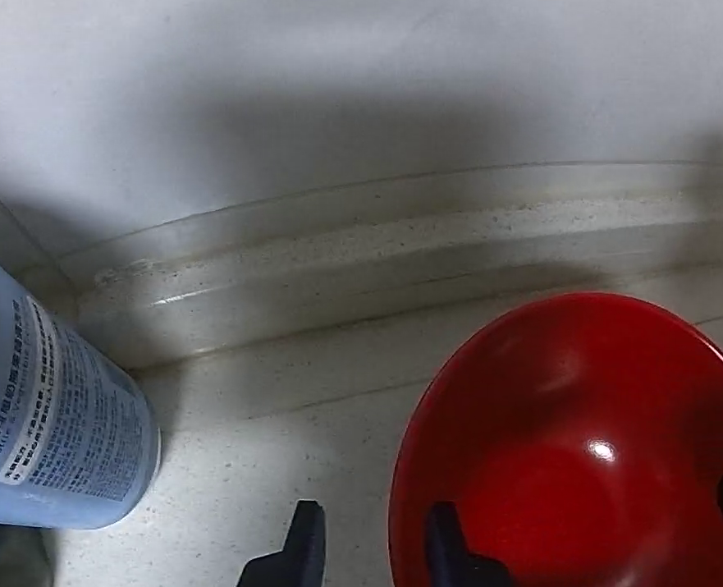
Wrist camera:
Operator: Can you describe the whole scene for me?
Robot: A pale speckled surface meets a light wall along a raised, slightly grimy ledge. A glossy red bowl sits on the right, and a light blue container covered in printed text is on the left. Two dark gripper fingers reach in from the bottom edge.
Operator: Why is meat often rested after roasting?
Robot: So it keeps its juices when cut
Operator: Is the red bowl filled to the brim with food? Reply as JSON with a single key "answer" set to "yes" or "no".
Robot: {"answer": "no"}
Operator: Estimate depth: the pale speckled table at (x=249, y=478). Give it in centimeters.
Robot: 18
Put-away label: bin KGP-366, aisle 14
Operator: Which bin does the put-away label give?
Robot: KGP-366
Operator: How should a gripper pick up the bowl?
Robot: Pinch its rim gently, keeping it level
